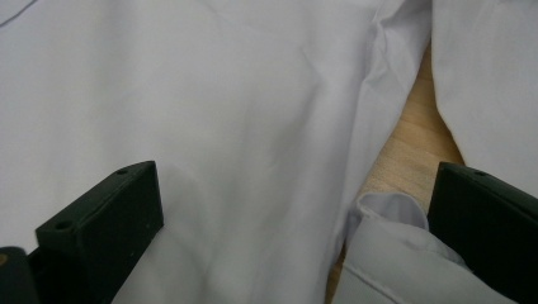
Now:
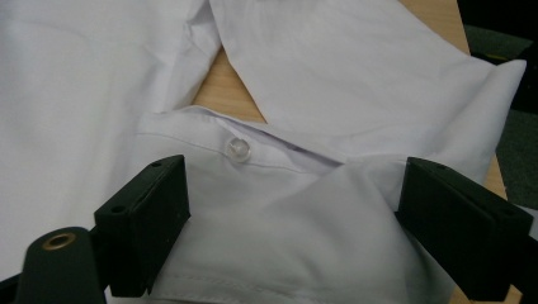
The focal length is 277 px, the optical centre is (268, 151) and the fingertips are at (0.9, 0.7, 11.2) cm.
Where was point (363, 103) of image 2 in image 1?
out of view
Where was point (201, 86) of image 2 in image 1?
[386, 141]
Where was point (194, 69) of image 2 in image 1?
[386, 112]
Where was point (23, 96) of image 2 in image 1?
[130, 93]
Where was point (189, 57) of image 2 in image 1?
[379, 90]
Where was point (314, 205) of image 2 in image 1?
out of view
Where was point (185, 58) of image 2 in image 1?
[374, 91]
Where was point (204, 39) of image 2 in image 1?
[402, 59]
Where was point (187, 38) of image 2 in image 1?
[381, 55]
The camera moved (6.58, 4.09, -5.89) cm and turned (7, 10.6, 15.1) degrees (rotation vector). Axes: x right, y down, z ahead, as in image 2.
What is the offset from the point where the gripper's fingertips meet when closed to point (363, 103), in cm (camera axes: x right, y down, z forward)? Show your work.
In image 1: out of view, so can't triangulate
Depth by eye ≈ 17.0 cm
Right of the camera = (x − centre x) × depth ÷ focal length = (363 − 268) × 17.0 ÷ 277 = 5.8 cm
Down from the camera = (y − centre y) × depth ÷ focal length = (103 − 151) × 17.0 ÷ 277 = -2.9 cm
From the fingertips = (right, down, depth) − fingertips = (5.8, -2.9, 17.0) − (0.9, 0.7, 11.2) = (4.9, -3.6, 5.8) cm
Between the fingers? no
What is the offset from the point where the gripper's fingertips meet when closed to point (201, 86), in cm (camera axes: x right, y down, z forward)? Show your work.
In image 1: (386, 141)
Lens distortion: small
Corrected for the turn = (386, 141) rotated by (-7, -10.6, -15.1) degrees = (328, 152)
Shift in x = 328 − 201 = 127 px
Pixels from centre = 328 − 268 = 60 px
Depth = (focal length × move right − pixels from centre × move ahead) ÷ shift = (277 × 6.58 − 60 × (-5.89)) ÷ 127 = (1822.66 − (-353.4)) ÷ 127 = 2176.06 ÷ 127 = 17.1 cm
Right of the camera = (x − centre x) × depth ÷ focal length = (201 − 268) × 17.1 ÷ 277 = -4.1 cm
Down from the camera = (y − centre y) × depth ÷ focal length = (86 − 151) × 17.1 ÷ 277 = -4.0 cm
From the fingertips = (right, down, depth) − fingertips = (-4.1, -4.0, 17.1) − (0.9, 0.7, 11.2) = (-5.0, -4.7, 5.9) cm
Between the fingers? no
